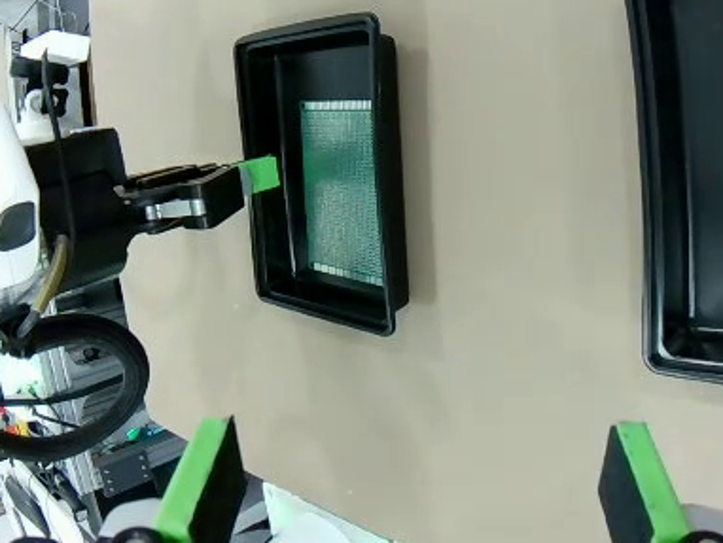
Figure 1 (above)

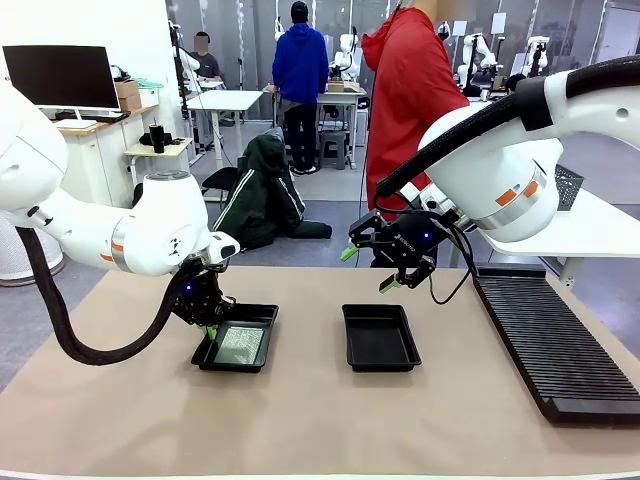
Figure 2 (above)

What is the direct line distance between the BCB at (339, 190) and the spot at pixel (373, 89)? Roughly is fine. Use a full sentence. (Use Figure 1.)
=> The Euclidean distance from the BCB at (339, 190) to the spot at pixel (373, 89) measures 96 millimetres.
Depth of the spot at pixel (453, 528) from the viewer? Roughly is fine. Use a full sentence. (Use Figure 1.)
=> The image puts the spot at pixel (453, 528) at a depth of 446 millimetres.
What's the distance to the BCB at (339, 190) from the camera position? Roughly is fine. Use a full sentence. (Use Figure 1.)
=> As far as I can tell, the BCB at (339, 190) is 448 millimetres from the camera.
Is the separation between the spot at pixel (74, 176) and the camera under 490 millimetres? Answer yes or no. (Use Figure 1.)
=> yes
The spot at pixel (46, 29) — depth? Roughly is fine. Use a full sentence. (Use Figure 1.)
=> The range from the camera to the spot at pixel (46, 29) is 2903 millimetres.
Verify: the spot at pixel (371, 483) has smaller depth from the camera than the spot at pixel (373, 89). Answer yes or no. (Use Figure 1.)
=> no
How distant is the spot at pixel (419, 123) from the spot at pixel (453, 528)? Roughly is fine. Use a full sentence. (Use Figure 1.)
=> The 3D distance between the spot at pixel (453, 528) and the spot at pixel (419, 123) comes to 273 millimetres.
